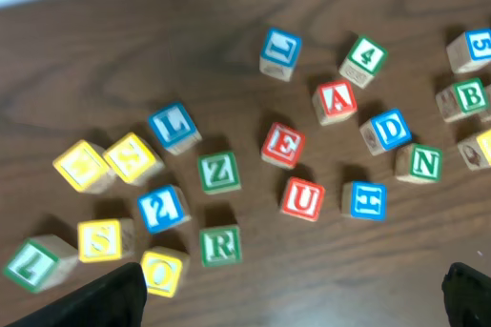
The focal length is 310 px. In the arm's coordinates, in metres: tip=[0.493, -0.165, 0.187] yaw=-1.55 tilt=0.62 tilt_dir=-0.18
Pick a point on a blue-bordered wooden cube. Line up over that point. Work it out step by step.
Blue-bordered wooden cube: pixel (172, 124)
Spot straight below the gripper: (261, 239)
Offset right in the image ≈ -0.077 m
Offset up in the image ≈ 0.095 m
Image right, in the arm's axes = (cos(yaw), sin(yaw)) = (cos(-1.55), sin(-1.55)) = (0.021, -1.000)
Image up, in the arm's axes = (-sin(yaw), cos(yaw)) = (1.000, 0.021)
Move = offset right × image right + offset up × image up = -0.077 × (0.021, -1.000) + 0.095 × (1.000, 0.021) = (0.093, 0.079) m
Target = tip + move = (0.493, -0.165) + (0.093, 0.079) = (0.586, -0.086) m
Distance to move = √(0.093² + 0.079²) = 0.122 m
Lined up before moving (within 0.02 m)? 0.122 ≥ 0.02, so no
